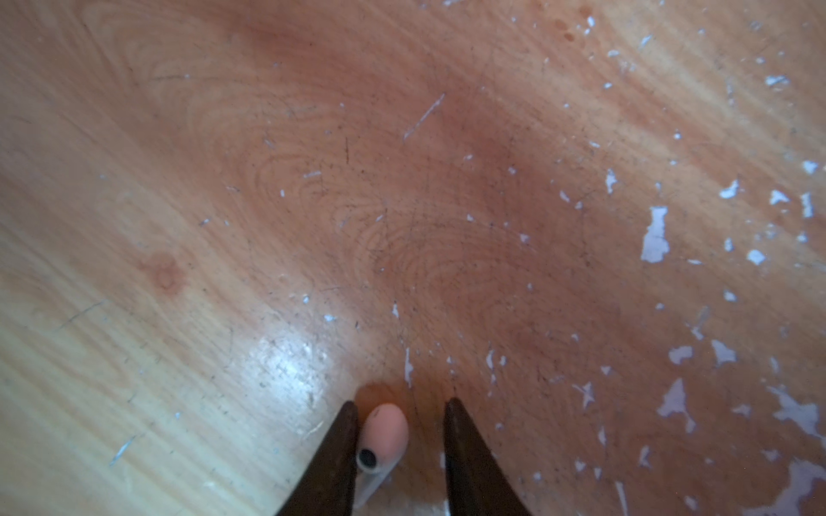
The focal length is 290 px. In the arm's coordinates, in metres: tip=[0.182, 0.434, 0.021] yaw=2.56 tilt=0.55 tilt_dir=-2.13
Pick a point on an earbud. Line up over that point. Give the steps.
Earbud: at (385, 434)
Going straight down, the gripper lands at: (400, 413)
Error right in the picture: about -0.004 m
Error up in the picture: about -0.004 m
Picture right, in the arm's axes = (cos(yaw), sin(yaw)) = (cos(2.56), sin(2.56)) = (-0.836, 0.549)
Picture up, in the arm's axes = (-sin(yaw), cos(yaw)) = (-0.549, -0.836)
Move = error right * picture right + error up * picture up = -0.004 * (-0.836, 0.549) + (-0.004) * (-0.549, -0.836) = (0.006, 0.001) m
Goal = tip + move = (0.182, 0.434) + (0.006, 0.001) = (0.188, 0.435) m
Distance to move = sqrt(0.006^2 + 0.001^2) = 0.006 m
Lined up before moving (within 0.02 m)? 0.006 < 0.02, so yes
